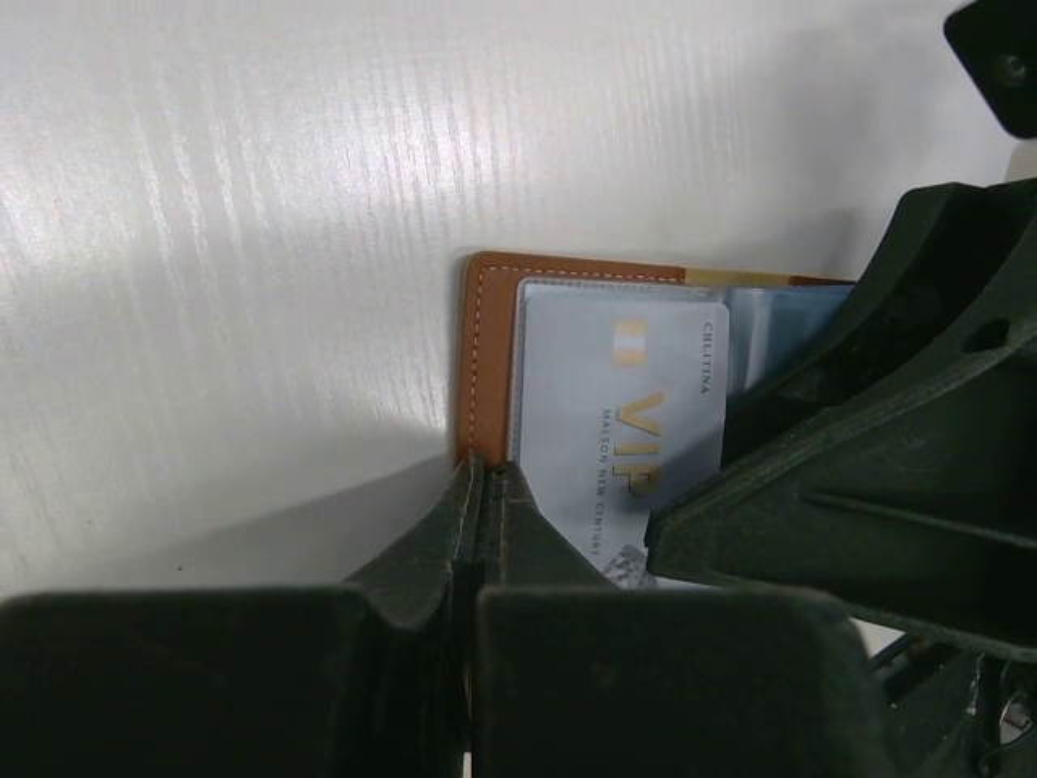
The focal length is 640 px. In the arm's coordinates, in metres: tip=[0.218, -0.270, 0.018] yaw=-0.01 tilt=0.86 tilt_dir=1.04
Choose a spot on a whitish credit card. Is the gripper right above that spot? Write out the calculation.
Whitish credit card: pixel (621, 389)
Spot straight below the gripper: (482, 469)
Gap right in the image ≈ 0.032 m
Gap up in the image ≈ 0.018 m
Image right, in the arm's axes = (cos(yaw), sin(yaw)) = (cos(-0.01), sin(-0.01)) = (1.000, -0.010)
Image up, in the arm's axes = (-sin(yaw), cos(yaw)) = (0.010, 1.000)
Move = gap right × image right + gap up × image up = 0.032 × (1.000, -0.010) + 0.018 × (0.010, 1.000) = (0.032, 0.018) m
New position = tip + move = (0.218, -0.270) + (0.032, 0.018) = (0.250, -0.252) m
Distance to move = √(0.032² + 0.018²) = 0.037 m
Lined up (within 0.02 m)? 0.037 ≥ 0.02, so no
